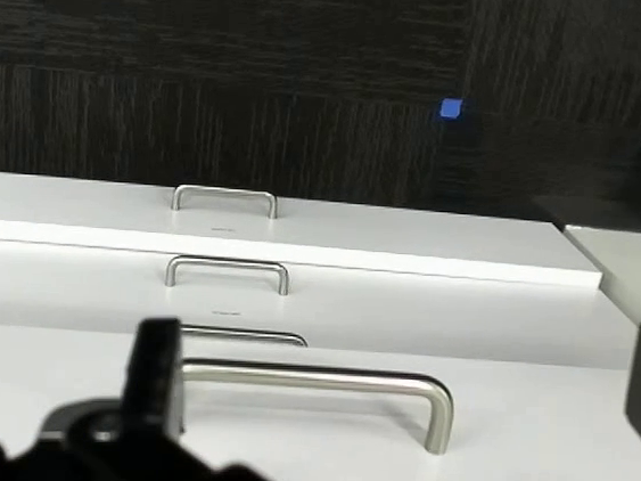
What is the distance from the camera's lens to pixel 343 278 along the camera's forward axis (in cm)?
81.4

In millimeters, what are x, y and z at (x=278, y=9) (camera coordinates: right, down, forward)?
(-52, -278, 1015)

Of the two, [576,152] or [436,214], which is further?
[576,152]

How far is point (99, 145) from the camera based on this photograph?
1052 millimetres

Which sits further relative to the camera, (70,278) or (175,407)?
(70,278)

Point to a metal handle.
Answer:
[315, 376]

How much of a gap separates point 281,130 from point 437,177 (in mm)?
218

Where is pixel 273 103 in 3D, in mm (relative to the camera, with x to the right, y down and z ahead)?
(-61, -173, 1060)

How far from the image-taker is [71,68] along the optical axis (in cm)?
101.0

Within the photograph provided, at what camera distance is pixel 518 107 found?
43.32 inches

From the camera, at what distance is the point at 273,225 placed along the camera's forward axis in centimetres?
89.0

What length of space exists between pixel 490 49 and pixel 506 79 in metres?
0.045

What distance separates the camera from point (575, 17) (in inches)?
41.86

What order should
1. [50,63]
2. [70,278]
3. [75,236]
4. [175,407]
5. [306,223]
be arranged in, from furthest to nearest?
[50,63], [306,223], [75,236], [70,278], [175,407]

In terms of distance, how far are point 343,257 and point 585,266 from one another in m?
0.259

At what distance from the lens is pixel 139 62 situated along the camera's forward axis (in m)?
1.017

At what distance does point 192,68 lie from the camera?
40.54 inches

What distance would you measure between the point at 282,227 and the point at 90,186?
8.95 inches
